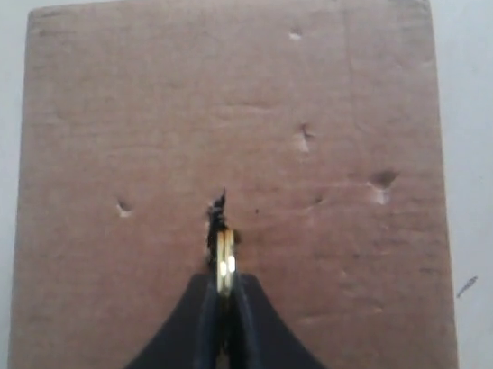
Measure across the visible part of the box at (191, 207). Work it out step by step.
Physical size ≈ 13.2 cm
Edges: (18, 207), (444, 207)
Size in the image = 444 − 18 = 426 px
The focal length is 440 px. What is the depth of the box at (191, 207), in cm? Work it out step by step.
Distance = focal length × physical size ÷ size in the image = 440 × 13.2 ÷ 426 = 13.6 cm
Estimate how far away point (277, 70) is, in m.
0.14
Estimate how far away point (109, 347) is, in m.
0.14
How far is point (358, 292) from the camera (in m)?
0.13
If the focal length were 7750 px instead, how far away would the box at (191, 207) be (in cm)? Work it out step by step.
Distance = focal length × physical size ÷ size in the image = 7750 × 13.2 ÷ 426 = 240.1 cm
